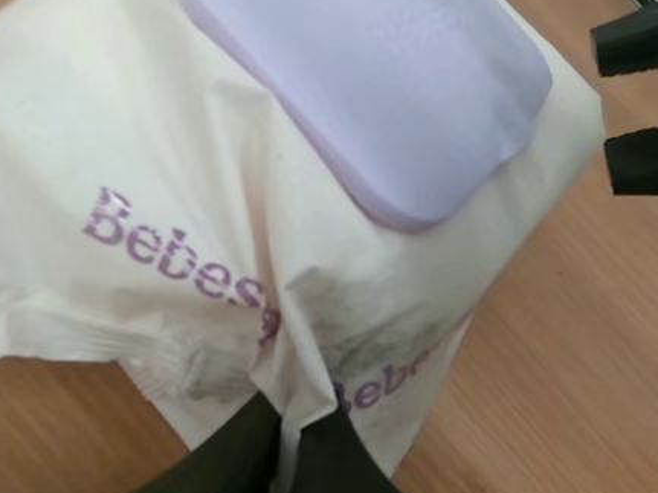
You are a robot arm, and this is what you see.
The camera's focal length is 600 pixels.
Between pixel (535, 240) and pixel (390, 296), the one closer to the camera is pixel (390, 296).
The wipes pack at pixel (34, 168) and pixel (535, 240) sit about 0.21 m from each other.
Looking through the camera, pixel (558, 22) is about 0.41 m away.
The wipes pack at pixel (34, 168) lies at roughly 0.11 m from the camera.
From pixel (205, 26) to pixel (558, 22) it is 0.36 m.
The z-distance from the camera to pixel (28, 272) is 0.12 m.
Seen from the camera, pixel (19, 449) lies at a depth of 0.13 m.
